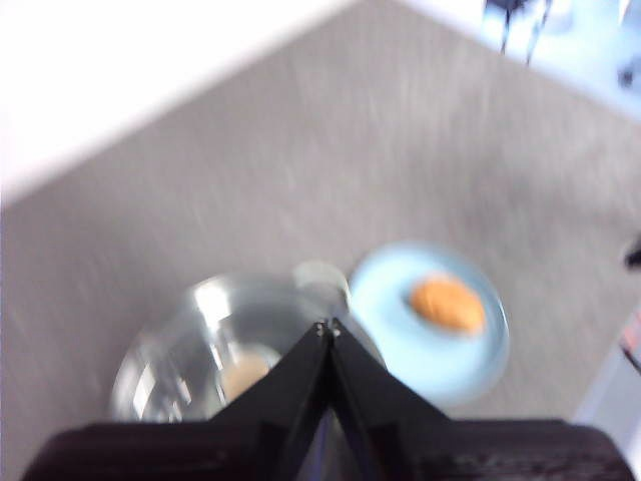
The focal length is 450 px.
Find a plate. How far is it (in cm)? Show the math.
Pixel: (448, 366)
Opposite edges: (389, 246), (481, 393)
Size in pixels = √((481 − 389)² + (393 − 246)²) = 173 px
True size ≈ 23.1 cm
Depth = focal length × true size ÷ size in pixels = 450 × 23.1 ÷ 173 = 60.1 cm
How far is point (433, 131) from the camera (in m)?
0.812
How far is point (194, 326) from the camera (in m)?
0.447
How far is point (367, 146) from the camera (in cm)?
78.6
